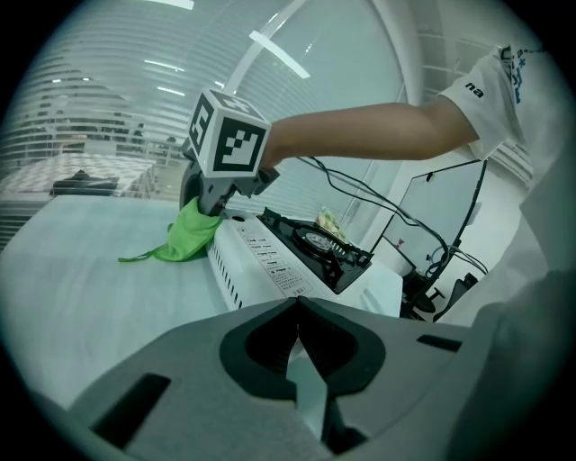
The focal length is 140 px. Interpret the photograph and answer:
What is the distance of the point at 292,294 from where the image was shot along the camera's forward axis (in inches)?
4.89

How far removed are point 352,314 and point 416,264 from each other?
1495mm

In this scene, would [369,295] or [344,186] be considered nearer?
[369,295]

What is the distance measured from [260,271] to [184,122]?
0.455 meters

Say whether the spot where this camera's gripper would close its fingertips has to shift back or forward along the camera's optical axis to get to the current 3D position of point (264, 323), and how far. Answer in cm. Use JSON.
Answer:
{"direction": "back", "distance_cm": 4.5}

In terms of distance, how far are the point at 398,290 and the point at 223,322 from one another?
0.585 metres

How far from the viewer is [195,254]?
0.216m

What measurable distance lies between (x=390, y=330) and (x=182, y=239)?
24.1cm

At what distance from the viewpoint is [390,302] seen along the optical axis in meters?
0.316

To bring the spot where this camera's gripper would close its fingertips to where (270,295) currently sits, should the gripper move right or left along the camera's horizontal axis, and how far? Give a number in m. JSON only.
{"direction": "left", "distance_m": 0.030}

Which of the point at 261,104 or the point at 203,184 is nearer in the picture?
the point at 203,184

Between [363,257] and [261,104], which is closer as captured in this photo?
[363,257]

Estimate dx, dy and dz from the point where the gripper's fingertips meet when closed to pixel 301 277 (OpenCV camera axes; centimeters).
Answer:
(0.3, 0.3, 4.5)

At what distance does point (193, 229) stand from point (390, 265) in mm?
2157

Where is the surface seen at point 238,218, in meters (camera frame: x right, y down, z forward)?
(-0.096, -0.021, 0.230)

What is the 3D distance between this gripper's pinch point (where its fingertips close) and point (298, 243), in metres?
0.137

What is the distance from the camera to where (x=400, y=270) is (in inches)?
61.12

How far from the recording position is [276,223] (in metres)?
0.276

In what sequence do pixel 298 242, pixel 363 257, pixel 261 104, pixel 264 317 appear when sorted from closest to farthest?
pixel 264 317 → pixel 298 242 → pixel 363 257 → pixel 261 104

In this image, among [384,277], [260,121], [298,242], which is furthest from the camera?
[384,277]

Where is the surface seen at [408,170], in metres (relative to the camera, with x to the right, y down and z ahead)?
(1.712, -0.882, 1.561)

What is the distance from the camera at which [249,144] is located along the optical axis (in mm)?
126

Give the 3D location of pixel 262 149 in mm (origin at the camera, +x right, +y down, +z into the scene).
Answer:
(-35, -93, 142)

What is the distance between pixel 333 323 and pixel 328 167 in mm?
786

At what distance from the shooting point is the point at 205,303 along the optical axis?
0.504 feet

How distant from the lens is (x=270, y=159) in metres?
0.185

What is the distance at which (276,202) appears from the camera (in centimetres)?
63.4
